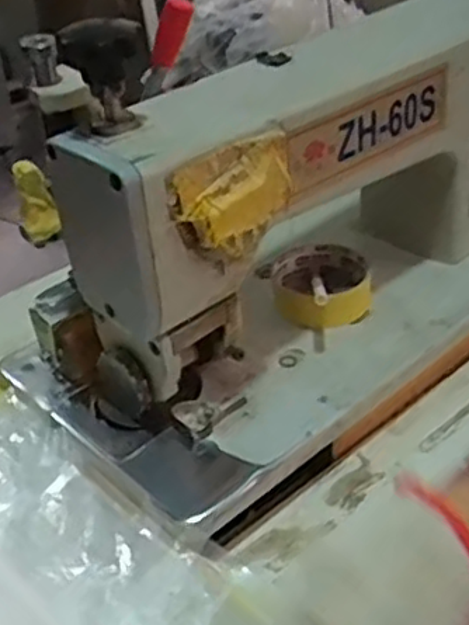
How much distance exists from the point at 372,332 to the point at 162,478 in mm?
202

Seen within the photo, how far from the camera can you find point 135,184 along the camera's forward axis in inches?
17.72

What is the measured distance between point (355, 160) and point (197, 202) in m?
0.15

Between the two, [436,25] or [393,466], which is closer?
[393,466]

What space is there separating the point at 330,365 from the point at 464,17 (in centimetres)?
31.2

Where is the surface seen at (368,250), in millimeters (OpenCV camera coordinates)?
(131, -60, 802)

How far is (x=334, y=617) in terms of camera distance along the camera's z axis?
0.29 m

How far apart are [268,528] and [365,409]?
4.21 inches

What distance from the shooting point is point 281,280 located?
2.289 feet

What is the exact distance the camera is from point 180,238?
0.49m

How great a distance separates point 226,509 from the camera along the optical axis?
1.693 ft

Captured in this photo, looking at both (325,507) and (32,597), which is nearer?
(32,597)

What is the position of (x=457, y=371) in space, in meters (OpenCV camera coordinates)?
(0.189, 0.050, 0.697)

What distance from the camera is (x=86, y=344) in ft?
1.97

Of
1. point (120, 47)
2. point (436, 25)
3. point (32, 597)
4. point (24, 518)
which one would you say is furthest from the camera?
point (436, 25)

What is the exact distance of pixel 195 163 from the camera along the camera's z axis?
1.555 ft

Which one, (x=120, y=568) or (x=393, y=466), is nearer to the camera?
(x=120, y=568)

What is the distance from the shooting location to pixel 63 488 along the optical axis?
0.54 meters

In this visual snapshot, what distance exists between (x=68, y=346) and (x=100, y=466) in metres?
0.10

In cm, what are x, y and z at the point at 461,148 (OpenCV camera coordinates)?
(18.0, -13.0, 65.1)

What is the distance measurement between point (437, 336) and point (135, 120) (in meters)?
0.29

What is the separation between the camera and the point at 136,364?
0.56 metres

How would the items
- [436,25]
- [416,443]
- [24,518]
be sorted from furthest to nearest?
[436,25] > [416,443] > [24,518]
